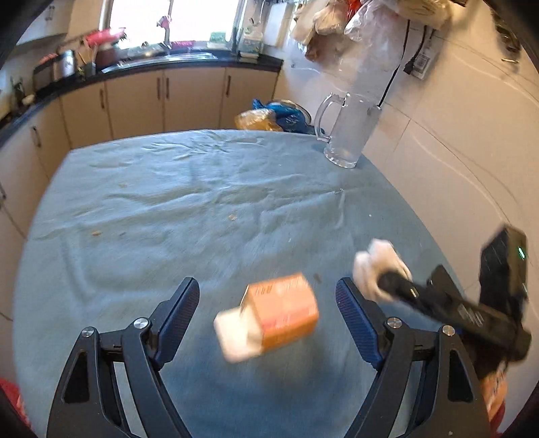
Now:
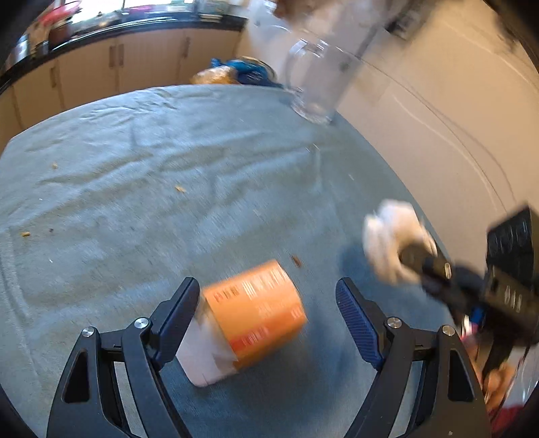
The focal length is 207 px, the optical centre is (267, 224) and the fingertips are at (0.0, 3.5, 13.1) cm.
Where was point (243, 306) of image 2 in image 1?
[273, 299]
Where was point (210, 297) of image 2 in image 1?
[251, 291]
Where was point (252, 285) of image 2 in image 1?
[281, 286]
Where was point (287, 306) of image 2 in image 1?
[306, 305]
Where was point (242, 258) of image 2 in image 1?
[277, 270]
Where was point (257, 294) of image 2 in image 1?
[284, 293]
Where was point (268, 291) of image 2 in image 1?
[293, 292]
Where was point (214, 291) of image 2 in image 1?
[254, 287]
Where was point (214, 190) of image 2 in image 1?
[258, 221]
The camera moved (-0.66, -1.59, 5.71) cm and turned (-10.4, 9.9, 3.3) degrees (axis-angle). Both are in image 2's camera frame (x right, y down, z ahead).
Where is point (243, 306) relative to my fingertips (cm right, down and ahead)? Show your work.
Same point in image 1: (273, 299)
Lens distortion: small
With the camera's turn undone = (273, 299) rotated by (10.4, -9.9, -3.3) degrees = (241, 260)
Parallax in y = 260 − 306 = -46 px
Pixels from centre = 260 − 224 = 36 px
Depth = (focal length × move down − pixels from centre × move ahead) / parallax = (207 × (-1.59) − 36 × 5.71) / (-46) = (-329.13 − 205.56) / (-46) = -534.69 / (-46) = 11.6 cm
Right of the camera ≈ -1.4 cm
Down from the camera ≈ 4.9 cm
Offset = (right, down, depth) − fingertips = (-1.4, 4.9, 11.6) − (0.0, 3.5, 13.1) = (-1.4, 1.4, -1.5) cm
If I closed now, would that point be between the fingertips? yes
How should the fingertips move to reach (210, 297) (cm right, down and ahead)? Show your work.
Same point in image 1: (251, 291)
Lens distortion: small
With the camera's turn undone = (251, 291) rotated by (10.4, -9.9, -3.3) degrees = (218, 254)
Parallax in y = 254 − 297 = -43 px
Pixels from centre = 254 − 224 = 30 px
Depth = (focal length × move down − pixels from centre × move ahead) / parallax = (207 × (-1.59) − 30 × 5.71) / (-43) = (-329.13 − 171.3) / (-43) = -500.43 / (-43) = 11.6 cm
Right of the camera ≈ -3.4 cm
Down from the camera ≈ 4.4 cm
Offset = (right, down, depth) − fingertips = (-3.4, 4.4, 11.6) − (0.0, 3.5, 13.1) = (-3.4, 0.9, -1.5) cm
If I closed now, would that point be between the fingertips? maybe
